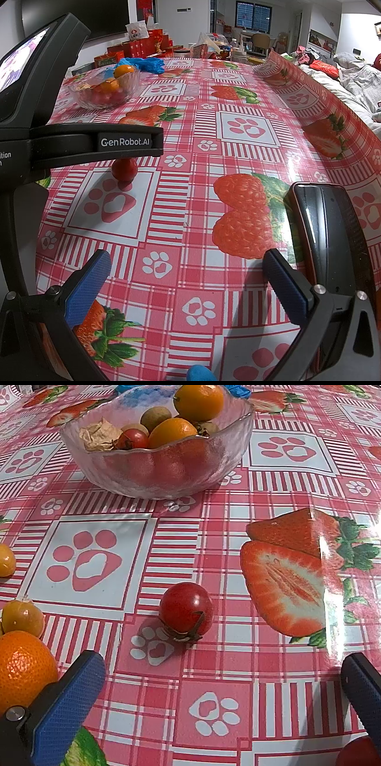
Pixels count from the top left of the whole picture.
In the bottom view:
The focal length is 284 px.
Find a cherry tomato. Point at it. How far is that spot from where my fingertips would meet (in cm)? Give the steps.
Where the fingertips would meet: pixel (221, 646), depth ~ 13.1 cm
Cherry tomato: pixel (186, 610), depth ~ 10.9 cm
Ahead = object depth - fingertip depth = 10.9 - 13.1 = -2.2 cm
Right of the fingertips ~ -1.4 cm
Down from the fingertips ~ -2.0 cm
Total distance = sqrt(ahead**2 + right**2 + down**2) = sqrt((-2.2)**2 + (-1.4)**2 + (-2.0)**2) = 3.3 cm
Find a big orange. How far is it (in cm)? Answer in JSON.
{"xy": [15, 672], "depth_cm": 7.8}
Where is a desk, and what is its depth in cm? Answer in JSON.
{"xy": [311, 700], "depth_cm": 10.5}
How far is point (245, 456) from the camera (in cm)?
20.8
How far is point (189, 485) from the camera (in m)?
0.16
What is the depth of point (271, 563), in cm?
14.6
